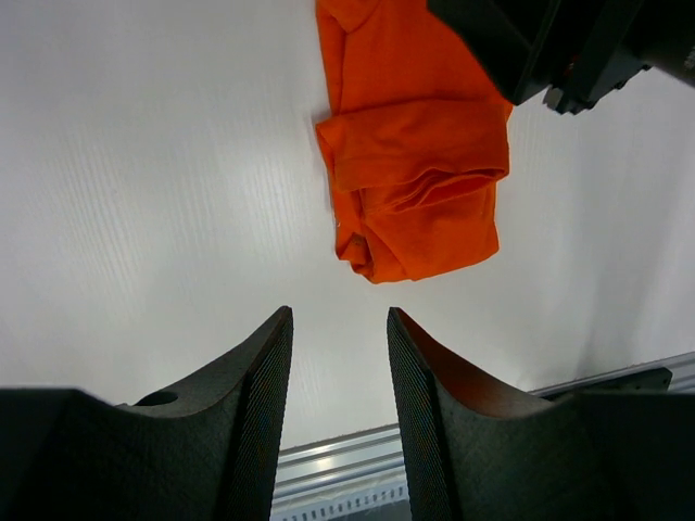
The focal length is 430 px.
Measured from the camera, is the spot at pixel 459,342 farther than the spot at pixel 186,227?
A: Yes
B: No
A: Yes
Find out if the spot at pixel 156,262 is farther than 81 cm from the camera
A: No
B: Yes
A: No
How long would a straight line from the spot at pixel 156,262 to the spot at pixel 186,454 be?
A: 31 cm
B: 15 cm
A: 31 cm
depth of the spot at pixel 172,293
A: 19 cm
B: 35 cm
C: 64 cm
B: 35 cm
